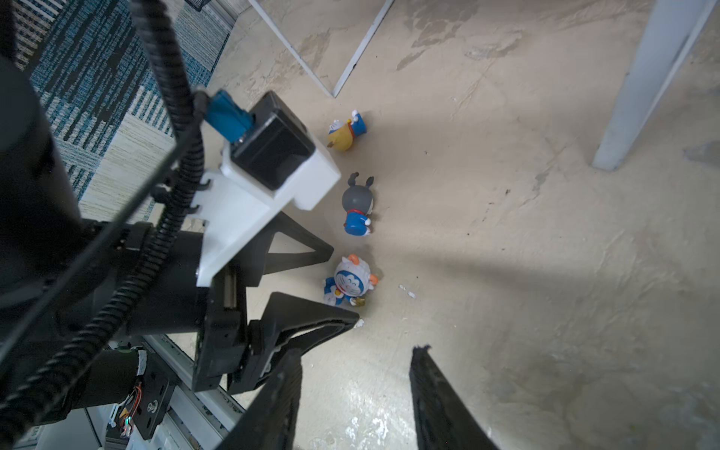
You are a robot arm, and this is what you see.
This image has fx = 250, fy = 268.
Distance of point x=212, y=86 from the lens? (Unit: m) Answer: Approximately 0.615 meters.
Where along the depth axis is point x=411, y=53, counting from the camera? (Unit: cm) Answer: About 28.2 centimeters.
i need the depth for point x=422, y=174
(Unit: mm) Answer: It's roughly 227 millimeters from the lens.
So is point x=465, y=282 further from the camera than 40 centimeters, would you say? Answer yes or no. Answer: no
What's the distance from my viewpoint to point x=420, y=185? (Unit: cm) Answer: Close to 22.4 centimeters.
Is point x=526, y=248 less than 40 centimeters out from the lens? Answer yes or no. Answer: yes
